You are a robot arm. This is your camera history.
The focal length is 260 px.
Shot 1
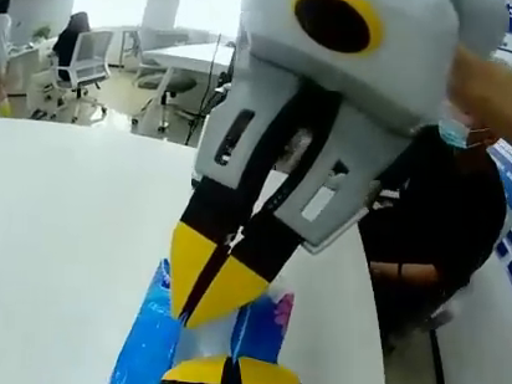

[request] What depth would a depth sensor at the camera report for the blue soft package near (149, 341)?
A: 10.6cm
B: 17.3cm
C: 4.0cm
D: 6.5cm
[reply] A: 10.6cm
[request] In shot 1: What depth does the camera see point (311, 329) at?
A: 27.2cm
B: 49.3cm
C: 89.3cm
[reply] A: 27.2cm
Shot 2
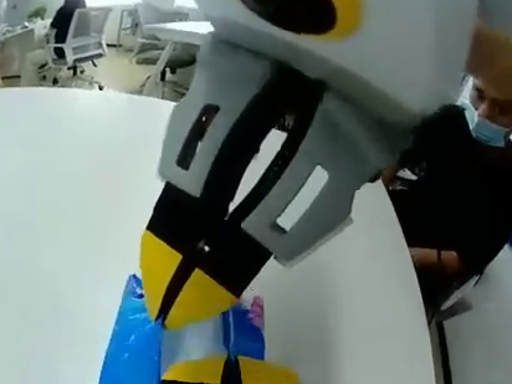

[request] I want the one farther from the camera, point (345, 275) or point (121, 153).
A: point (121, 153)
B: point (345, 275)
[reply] A: point (121, 153)
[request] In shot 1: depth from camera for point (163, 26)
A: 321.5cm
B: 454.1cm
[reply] A: 321.5cm
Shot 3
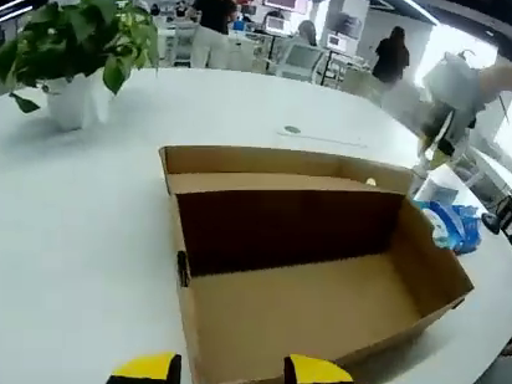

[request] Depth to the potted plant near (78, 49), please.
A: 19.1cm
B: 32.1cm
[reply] B: 32.1cm
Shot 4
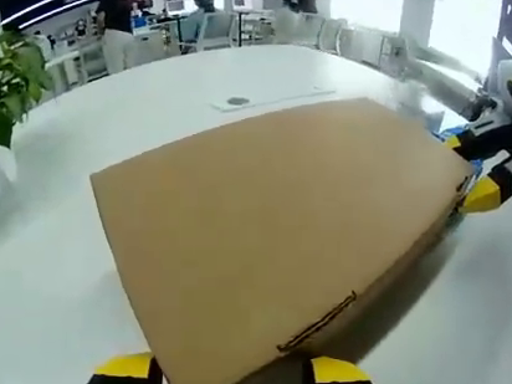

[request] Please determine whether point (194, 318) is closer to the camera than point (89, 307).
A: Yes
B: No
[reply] A: Yes
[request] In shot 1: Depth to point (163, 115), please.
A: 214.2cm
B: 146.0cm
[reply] A: 214.2cm
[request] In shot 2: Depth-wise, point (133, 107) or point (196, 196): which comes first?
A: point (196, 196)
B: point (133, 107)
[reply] A: point (196, 196)
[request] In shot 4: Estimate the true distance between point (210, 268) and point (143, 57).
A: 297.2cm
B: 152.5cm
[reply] A: 297.2cm
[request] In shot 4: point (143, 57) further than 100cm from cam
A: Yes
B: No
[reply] A: Yes
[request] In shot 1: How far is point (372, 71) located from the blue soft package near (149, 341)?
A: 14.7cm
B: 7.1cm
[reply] A: 14.7cm
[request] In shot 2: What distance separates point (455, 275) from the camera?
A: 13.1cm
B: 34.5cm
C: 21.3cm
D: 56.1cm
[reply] D: 56.1cm
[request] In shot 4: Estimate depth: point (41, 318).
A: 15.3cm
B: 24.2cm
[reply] A: 15.3cm
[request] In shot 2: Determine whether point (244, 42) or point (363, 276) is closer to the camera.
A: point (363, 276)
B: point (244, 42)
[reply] B: point (244, 42)
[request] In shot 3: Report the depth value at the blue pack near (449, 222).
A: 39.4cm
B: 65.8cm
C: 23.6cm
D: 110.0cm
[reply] A: 39.4cm
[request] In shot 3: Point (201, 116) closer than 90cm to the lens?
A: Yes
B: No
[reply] A: Yes
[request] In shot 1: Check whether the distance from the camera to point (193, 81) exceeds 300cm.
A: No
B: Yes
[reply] A: No
